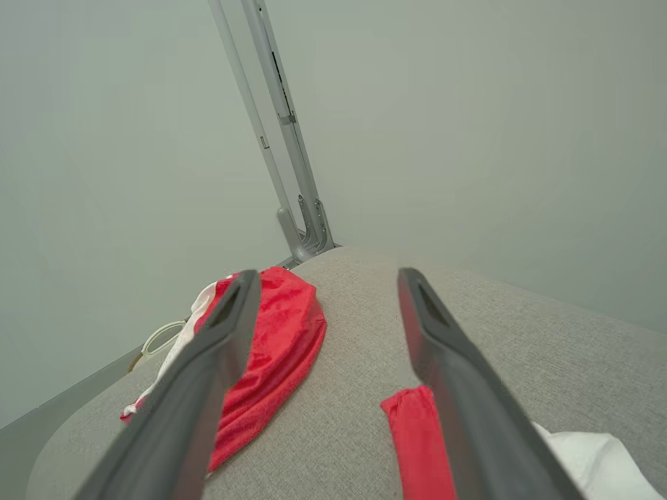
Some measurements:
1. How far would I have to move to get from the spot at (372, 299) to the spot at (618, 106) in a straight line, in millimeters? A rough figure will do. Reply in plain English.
Close to 407 mm.
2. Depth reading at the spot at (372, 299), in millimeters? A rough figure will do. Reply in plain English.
The spot at (372, 299) sits about 424 mm away.
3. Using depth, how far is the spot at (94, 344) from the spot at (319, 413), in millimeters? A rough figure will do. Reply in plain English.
approx 838 mm
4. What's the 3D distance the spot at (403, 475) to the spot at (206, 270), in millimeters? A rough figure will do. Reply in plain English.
It comes to 897 mm.
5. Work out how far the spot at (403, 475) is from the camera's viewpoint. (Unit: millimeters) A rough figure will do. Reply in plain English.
Around 221 mm.
